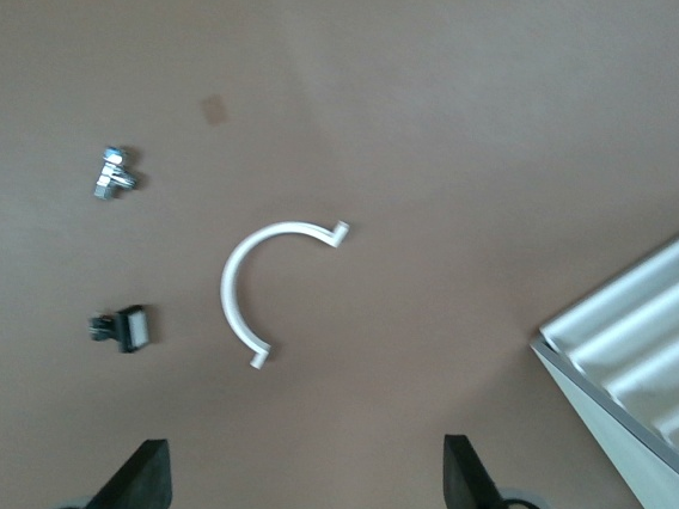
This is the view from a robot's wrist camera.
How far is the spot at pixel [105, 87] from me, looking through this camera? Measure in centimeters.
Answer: 50.7 centimeters
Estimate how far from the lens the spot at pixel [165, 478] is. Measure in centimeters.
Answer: 14.4 centimeters
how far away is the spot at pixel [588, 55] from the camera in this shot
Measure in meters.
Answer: 0.504 meters
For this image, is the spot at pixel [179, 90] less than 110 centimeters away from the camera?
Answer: Yes
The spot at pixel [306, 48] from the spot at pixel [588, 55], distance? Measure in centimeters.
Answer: 30.4 centimeters
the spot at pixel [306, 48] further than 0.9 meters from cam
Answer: No
